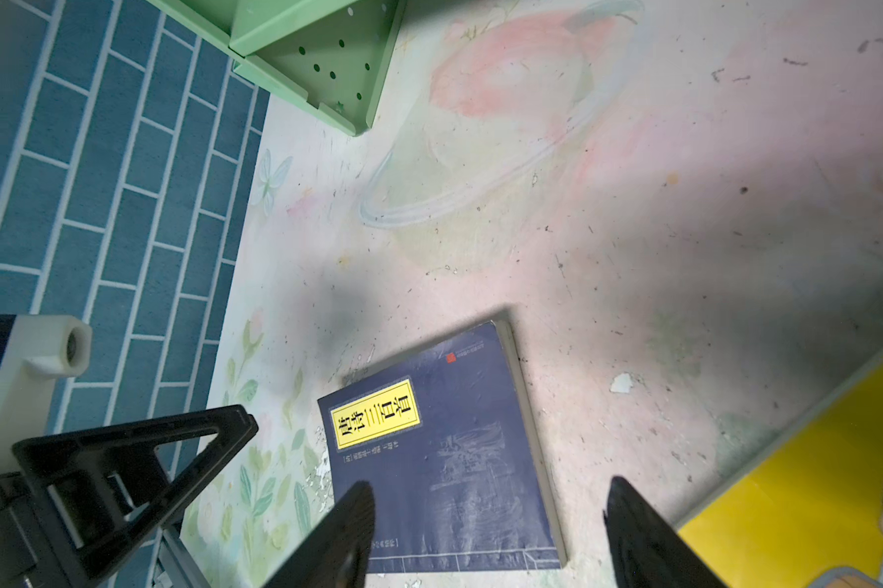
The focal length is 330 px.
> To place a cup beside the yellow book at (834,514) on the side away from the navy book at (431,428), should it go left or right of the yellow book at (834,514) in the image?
right
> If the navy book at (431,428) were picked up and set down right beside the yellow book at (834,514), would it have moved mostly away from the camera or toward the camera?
toward the camera
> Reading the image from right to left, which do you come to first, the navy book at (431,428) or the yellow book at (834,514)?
the yellow book
